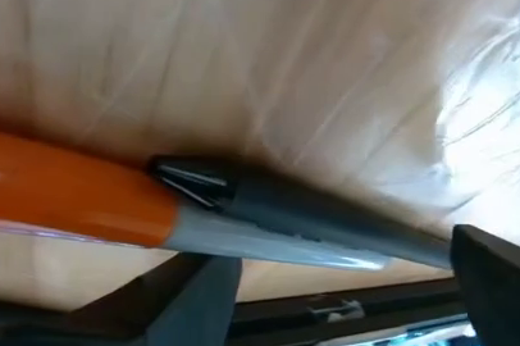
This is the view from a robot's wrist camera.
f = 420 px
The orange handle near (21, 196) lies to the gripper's left.
